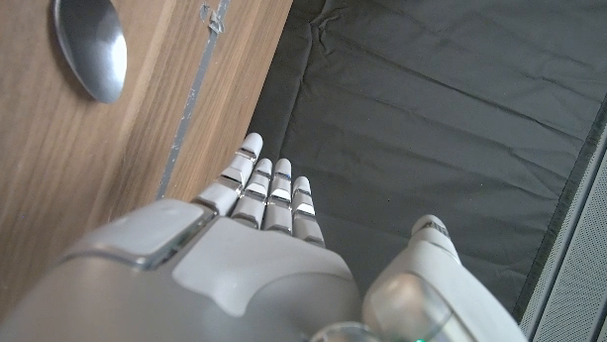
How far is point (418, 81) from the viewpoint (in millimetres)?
542

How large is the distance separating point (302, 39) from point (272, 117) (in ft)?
0.599

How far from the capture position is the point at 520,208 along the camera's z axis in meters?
0.567

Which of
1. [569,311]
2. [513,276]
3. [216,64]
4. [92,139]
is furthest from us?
[569,311]

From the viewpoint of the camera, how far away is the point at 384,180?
1.812 feet

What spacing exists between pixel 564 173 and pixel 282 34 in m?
0.800

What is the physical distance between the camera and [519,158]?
55.9 centimetres

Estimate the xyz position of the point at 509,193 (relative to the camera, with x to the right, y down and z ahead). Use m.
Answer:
(0.542, 0.056, 0.564)

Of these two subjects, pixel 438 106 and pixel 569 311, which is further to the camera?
pixel 569 311

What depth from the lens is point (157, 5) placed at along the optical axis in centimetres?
18.2

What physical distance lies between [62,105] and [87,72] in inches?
1.02

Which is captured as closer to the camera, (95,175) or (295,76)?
(95,175)

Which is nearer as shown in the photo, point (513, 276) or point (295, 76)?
point (295, 76)

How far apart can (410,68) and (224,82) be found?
0.447m

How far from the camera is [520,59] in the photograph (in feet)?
1.795

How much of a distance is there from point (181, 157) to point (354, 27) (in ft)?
1.558

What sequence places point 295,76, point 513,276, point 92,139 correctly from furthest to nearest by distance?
point 513,276 > point 295,76 > point 92,139

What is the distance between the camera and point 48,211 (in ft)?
0.503

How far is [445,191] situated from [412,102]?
0.228m

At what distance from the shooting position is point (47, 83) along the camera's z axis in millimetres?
130

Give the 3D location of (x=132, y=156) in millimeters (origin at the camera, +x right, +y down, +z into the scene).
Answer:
(-159, -12, 209)

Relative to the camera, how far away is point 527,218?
570mm

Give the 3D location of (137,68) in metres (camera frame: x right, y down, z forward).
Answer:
(-0.134, -0.076, 0.183)
